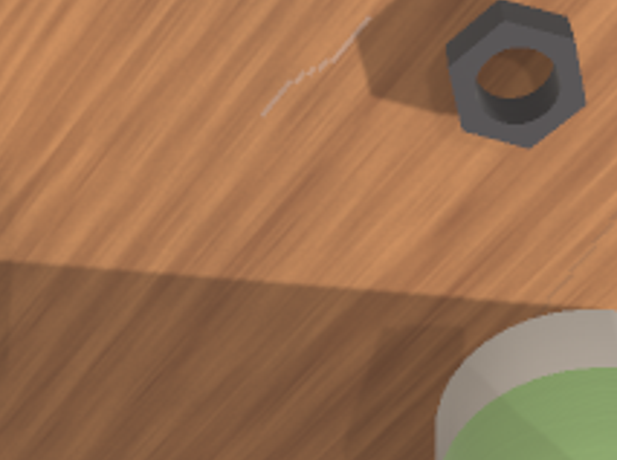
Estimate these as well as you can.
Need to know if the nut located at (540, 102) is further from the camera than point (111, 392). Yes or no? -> No.
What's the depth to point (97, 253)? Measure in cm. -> 20.7
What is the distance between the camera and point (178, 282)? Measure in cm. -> 20.9
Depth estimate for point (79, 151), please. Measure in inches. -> 7.8
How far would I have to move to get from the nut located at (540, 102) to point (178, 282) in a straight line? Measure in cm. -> 6.0
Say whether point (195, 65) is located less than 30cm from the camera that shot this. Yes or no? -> Yes.
